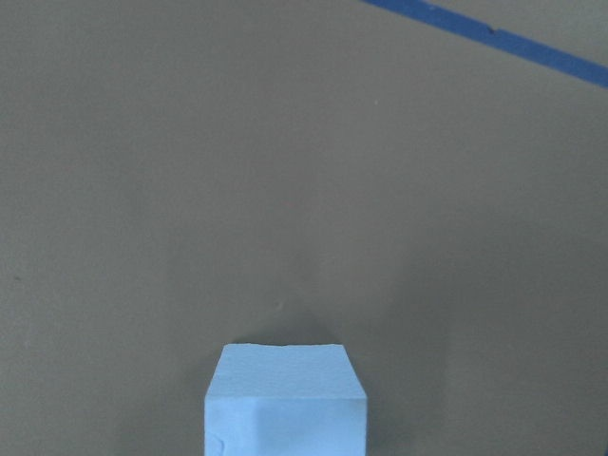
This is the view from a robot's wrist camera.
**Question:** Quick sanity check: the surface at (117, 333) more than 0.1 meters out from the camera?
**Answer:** Yes

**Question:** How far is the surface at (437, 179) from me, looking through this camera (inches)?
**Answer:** 8.8

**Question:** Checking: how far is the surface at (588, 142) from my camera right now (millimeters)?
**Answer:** 225

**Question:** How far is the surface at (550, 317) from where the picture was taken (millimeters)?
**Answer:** 231

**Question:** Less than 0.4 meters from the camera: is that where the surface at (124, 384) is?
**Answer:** Yes

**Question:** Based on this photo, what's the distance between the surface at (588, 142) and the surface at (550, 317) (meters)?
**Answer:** 0.092

